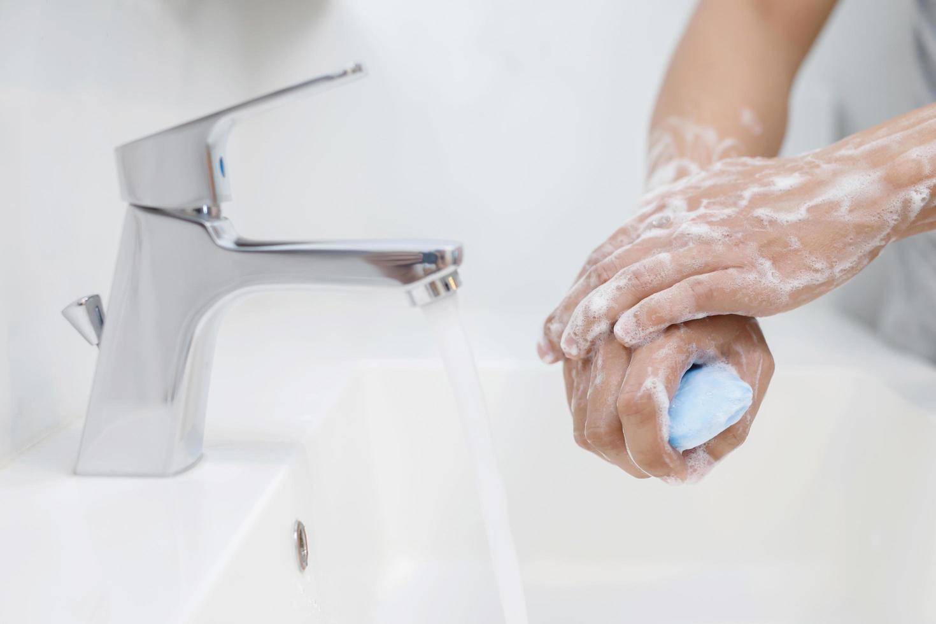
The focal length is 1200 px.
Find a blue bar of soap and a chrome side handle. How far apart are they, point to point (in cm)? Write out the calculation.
Blue bar of soap: pixel (706, 404), depth ~ 46.9 cm
Chrome side handle: pixel (198, 151), depth ~ 46.1 cm
Offset across the image ~ 21.9 cm
Depth offset = 46.9 - 46.1 = 0.8 cm
Total distance = sqrt(offset across the image**2 + depth offset**2) = sqrt(21.9**2 + 0.8**2) = 21.9 cm
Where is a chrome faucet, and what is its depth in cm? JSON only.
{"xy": [200, 289], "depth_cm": 48.5}
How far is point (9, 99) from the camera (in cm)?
52.4
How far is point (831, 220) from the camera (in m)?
0.492
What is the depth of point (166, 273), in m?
0.487
